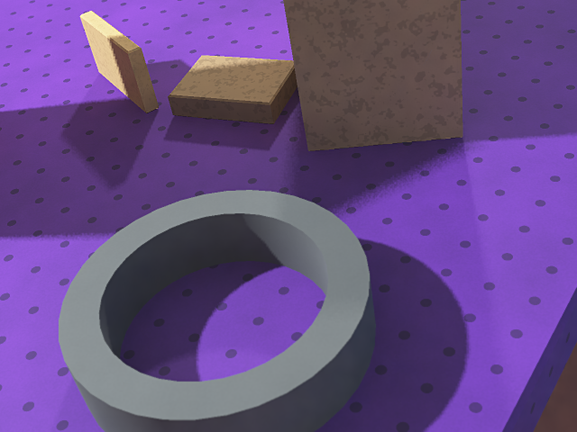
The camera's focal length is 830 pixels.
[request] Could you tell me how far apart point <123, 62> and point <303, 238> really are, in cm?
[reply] Approx. 16.1 cm.
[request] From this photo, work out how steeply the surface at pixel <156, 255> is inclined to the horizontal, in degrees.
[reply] Approx. 90°.
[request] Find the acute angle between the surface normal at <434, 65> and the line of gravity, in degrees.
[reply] Approx. 90°.
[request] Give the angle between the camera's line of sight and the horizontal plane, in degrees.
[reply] Approx. 40°.
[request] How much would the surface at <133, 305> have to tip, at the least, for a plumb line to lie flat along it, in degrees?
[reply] Approx. 0°.
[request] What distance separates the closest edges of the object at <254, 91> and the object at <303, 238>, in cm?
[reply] Approx. 7.7 cm.
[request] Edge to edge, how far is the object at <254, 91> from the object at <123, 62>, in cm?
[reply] Approx. 1.0 cm.
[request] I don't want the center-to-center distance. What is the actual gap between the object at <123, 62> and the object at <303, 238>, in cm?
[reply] Approx. 10.7 cm.
